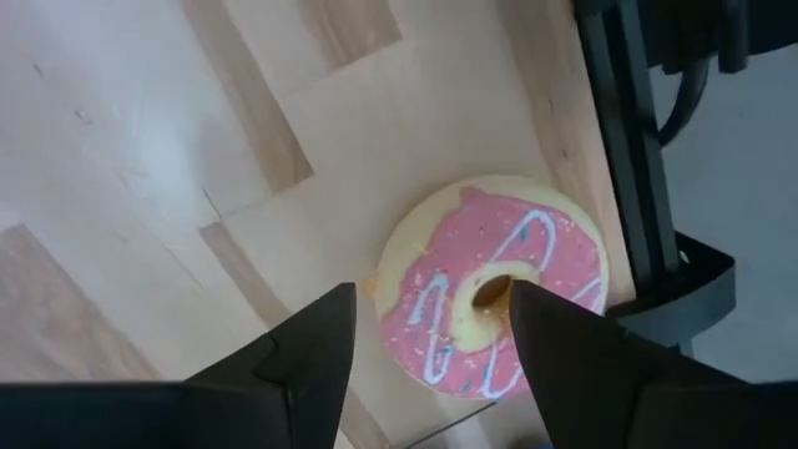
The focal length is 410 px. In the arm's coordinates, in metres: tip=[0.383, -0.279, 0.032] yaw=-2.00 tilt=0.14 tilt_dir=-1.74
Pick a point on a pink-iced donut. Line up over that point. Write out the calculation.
Pink-iced donut: at (496, 228)
Where the gripper would land: (429, 279)
Error right in the image ≈ 0.020 m
Error up in the image ≈ 0.015 m
Image right, in the arm's axes = (cos(yaw), sin(yaw)) = (cos(-2.00), sin(-2.00)) = (-0.416, -0.909)
Image up, in the arm's axes = (-sin(yaw), cos(yaw)) = (0.909, -0.416)
Move = error right × image right + error up × image up = 0.020 × (-0.416, -0.909) + 0.015 × (0.909, -0.416) = (0.005, -0.024) m
New position = tip + move = (0.383, -0.279) + (0.005, -0.024) = (0.388, -0.303) m
Distance to move = √(0.005² + (-0.024)²) = 0.025 m
Lined up before the move (within 0.02 m)? 0.025 ≥ 0.02, so no
